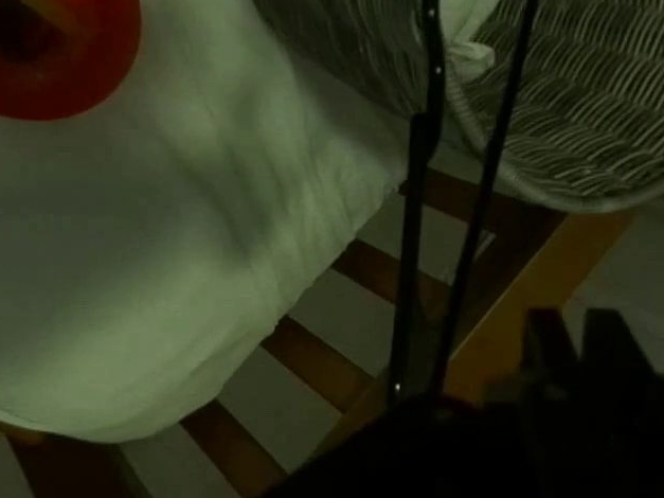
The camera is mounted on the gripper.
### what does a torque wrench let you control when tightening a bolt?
how much torque is applied

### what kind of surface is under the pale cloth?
it's a wooden surface made of spaced-out slats.

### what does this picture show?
a dim view from a gripper camera of pale fabric over a slatted wooden surface, with part of a round red object in one corner and woven wicker nearby.

### whats closer to the camera the spot at pixel (x=187, y=190) or the red dish at pixel (x=114, y=20)
red dish at pixel (x=114, y=20)

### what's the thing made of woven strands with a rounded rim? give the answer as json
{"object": "wicker basket"}

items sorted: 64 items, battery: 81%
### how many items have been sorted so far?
64 items have been sorted.

